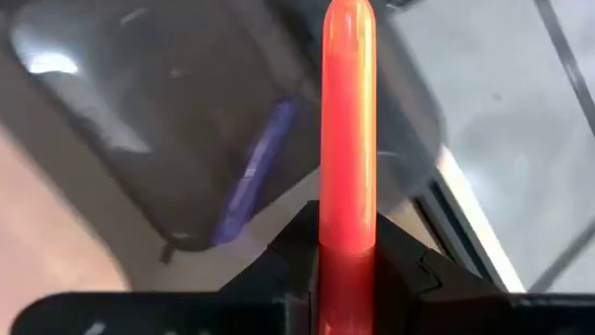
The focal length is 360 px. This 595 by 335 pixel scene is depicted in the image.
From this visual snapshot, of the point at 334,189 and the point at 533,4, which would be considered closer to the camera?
the point at 334,189

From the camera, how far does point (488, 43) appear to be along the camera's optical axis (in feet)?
4.005

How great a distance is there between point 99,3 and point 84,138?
67 mm

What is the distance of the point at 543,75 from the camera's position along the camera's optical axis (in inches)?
51.90

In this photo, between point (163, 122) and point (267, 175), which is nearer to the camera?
point (163, 122)

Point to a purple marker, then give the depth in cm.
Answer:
[254,172], 20.9 cm

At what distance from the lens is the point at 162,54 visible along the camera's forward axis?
0.187 m

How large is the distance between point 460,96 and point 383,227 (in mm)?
1271

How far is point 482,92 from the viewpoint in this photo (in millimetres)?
1229

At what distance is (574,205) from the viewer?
1427 millimetres

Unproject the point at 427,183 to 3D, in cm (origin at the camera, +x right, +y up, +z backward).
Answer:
(8.7, -1.1, -23.6)

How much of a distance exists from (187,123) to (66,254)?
8.9 cm

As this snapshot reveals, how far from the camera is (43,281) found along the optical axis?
0.181 meters

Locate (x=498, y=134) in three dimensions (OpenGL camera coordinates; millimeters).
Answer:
(737, 121, -1270)

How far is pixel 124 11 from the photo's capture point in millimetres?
180

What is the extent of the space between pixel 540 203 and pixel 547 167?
0.478 ft

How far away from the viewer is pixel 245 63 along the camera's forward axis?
20.1cm

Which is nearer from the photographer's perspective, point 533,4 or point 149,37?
point 149,37

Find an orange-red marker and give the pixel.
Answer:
[348, 112]
